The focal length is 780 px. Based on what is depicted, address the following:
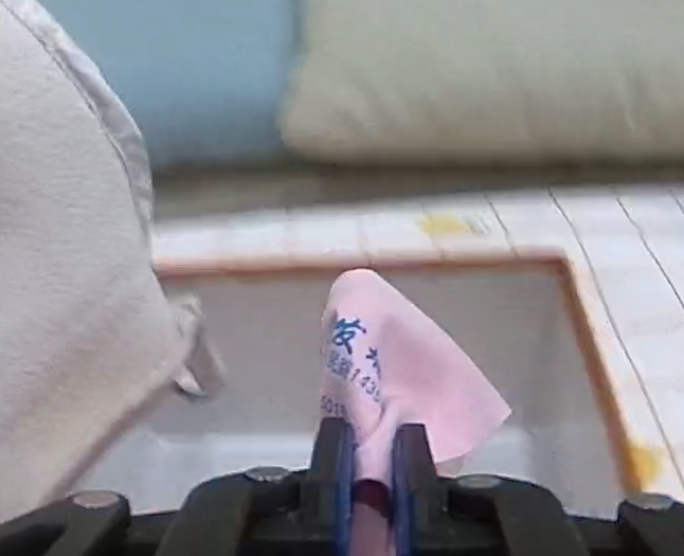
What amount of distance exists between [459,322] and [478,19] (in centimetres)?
33.7

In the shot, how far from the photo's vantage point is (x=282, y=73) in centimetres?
62.8

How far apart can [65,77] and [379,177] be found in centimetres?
44.6

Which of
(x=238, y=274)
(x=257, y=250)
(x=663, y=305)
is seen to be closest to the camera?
(x=238, y=274)

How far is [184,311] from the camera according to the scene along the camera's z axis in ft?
0.777

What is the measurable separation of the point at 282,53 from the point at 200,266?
346mm

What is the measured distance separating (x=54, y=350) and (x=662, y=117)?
50.9cm

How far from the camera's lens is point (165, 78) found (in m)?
0.614

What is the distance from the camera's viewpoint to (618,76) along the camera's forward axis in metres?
0.568

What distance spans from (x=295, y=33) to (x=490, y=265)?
39.1 cm

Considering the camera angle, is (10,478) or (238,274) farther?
(238,274)

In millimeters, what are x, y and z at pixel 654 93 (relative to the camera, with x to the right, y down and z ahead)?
(240, -141, 565)

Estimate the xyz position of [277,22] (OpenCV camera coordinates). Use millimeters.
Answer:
(-57, -222, 667)

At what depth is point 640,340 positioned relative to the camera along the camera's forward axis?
459mm

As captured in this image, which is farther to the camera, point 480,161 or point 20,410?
point 480,161

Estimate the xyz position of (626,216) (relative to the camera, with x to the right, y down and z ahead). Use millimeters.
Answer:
(211, -45, 563)

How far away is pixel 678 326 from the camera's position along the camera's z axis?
0.466m

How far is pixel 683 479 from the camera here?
0.372 meters

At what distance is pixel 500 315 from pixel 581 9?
37.0cm

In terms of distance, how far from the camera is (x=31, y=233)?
19.0 cm

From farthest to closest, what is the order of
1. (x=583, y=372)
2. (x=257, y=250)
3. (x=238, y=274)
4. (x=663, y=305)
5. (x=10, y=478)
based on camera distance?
(x=257, y=250) → (x=663, y=305) → (x=238, y=274) → (x=583, y=372) → (x=10, y=478)

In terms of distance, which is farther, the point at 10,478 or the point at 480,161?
the point at 480,161

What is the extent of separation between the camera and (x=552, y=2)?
620 mm
